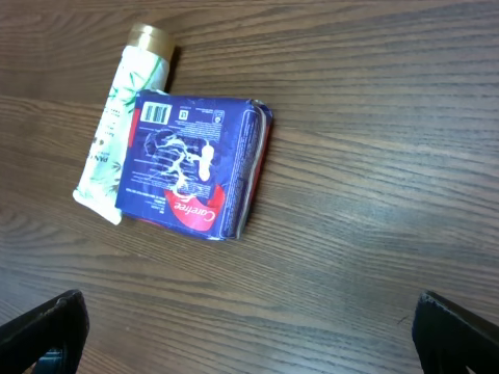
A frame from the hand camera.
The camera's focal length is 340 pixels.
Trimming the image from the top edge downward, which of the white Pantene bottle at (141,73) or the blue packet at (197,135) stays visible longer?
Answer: The blue packet
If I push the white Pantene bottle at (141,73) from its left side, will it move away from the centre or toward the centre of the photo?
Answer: Toward the centre
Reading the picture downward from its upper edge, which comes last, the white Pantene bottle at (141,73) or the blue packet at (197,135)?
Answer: The blue packet
